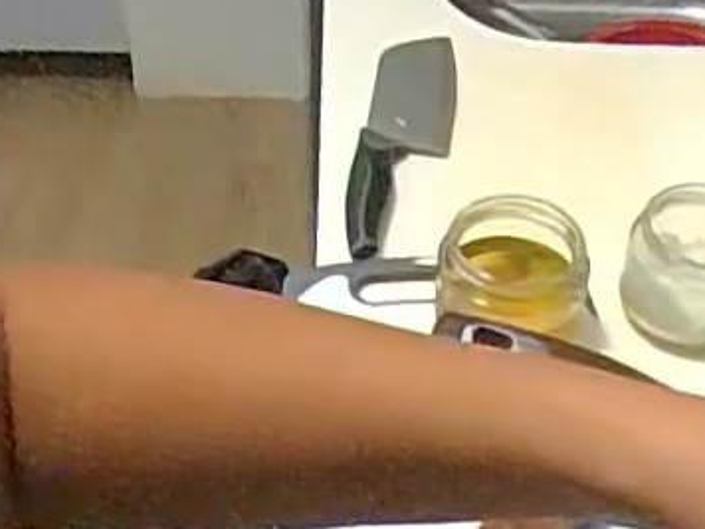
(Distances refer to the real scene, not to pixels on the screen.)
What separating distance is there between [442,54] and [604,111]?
0.462 feet

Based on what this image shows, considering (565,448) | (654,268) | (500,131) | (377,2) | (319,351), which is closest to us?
(565,448)

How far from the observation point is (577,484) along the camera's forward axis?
0.28 metres

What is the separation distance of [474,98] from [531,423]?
0.66m

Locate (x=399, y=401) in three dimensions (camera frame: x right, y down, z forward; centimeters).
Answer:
(1.3, 3.8, 31.0)

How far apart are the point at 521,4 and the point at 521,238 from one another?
73.6cm

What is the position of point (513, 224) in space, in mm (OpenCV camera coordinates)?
(92, -22, 634)

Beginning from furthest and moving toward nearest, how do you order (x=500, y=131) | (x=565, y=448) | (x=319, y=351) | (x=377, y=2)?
(x=377, y=2)
(x=500, y=131)
(x=319, y=351)
(x=565, y=448)

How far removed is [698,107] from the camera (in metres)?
0.87

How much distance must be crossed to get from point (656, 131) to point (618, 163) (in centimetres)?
4.0

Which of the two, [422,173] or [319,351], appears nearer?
[319,351]

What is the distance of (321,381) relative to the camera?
31.9 centimetres

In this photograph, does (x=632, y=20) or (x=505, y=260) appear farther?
(x=632, y=20)

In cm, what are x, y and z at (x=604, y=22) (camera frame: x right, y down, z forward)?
(29.5, -28.1, 129.7)

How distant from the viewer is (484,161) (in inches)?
37.67

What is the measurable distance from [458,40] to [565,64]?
8.9 centimetres

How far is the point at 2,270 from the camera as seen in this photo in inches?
13.45

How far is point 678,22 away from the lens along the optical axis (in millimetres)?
1279

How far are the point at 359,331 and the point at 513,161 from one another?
0.66m

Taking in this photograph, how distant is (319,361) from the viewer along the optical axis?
319mm

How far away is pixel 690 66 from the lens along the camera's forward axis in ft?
2.80

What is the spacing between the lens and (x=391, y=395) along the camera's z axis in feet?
1.02

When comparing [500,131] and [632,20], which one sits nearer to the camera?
[500,131]
